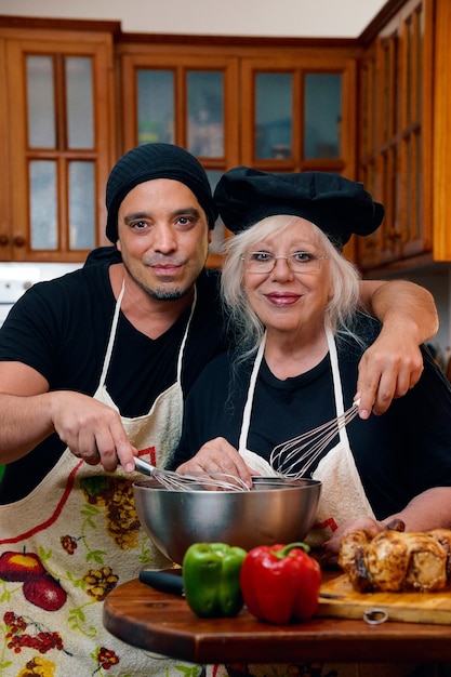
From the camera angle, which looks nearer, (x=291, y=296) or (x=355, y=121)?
(x=291, y=296)

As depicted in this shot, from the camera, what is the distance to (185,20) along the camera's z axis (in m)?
3.88

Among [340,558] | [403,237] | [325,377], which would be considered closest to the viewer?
[340,558]

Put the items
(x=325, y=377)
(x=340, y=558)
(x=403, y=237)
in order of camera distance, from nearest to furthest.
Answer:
(x=340, y=558)
(x=325, y=377)
(x=403, y=237)

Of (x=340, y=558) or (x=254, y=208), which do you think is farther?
(x=254, y=208)

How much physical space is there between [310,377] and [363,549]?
46 centimetres

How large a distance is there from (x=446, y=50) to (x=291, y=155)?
980 mm

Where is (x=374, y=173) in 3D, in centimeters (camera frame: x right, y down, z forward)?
(57, -63, 361)

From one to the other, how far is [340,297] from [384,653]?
29.8 inches

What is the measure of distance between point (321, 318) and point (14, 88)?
228 cm

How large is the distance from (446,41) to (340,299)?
1.54 meters

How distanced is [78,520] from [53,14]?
2.71 meters

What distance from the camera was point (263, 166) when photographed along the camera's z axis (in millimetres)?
3721

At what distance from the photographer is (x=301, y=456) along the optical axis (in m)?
1.52

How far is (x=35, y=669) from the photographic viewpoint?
1.65 metres

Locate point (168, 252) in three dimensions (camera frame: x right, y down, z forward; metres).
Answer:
(-0.10, -0.15, 1.69)

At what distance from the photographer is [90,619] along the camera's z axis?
1658 mm

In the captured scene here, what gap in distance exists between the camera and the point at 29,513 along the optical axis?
1.71m

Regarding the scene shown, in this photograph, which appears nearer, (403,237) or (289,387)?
(289,387)

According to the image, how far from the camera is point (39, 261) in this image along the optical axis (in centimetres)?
362

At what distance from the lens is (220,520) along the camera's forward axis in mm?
1211

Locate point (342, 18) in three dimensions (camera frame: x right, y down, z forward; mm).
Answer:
(484, -1325, 3930)

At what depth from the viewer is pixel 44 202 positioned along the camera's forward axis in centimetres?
363
